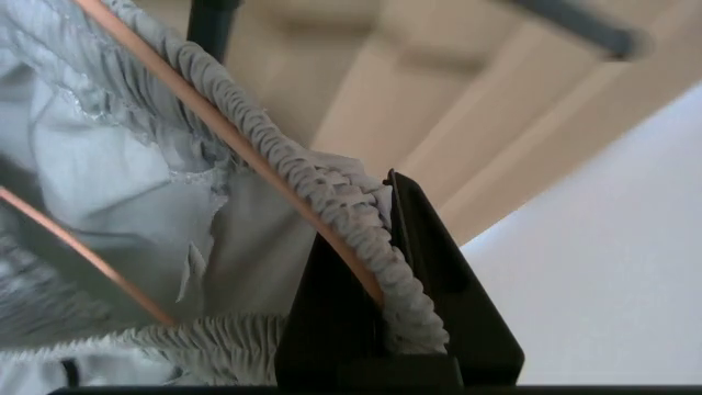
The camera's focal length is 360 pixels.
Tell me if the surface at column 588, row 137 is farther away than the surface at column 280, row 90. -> yes
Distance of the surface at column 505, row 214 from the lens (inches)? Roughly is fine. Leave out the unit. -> 40
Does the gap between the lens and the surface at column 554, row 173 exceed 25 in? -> yes
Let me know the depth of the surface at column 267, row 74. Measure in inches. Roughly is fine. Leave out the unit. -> 19
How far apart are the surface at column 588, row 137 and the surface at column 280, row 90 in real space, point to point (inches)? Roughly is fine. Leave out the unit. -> 25
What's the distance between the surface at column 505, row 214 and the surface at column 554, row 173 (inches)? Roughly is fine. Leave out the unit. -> 8
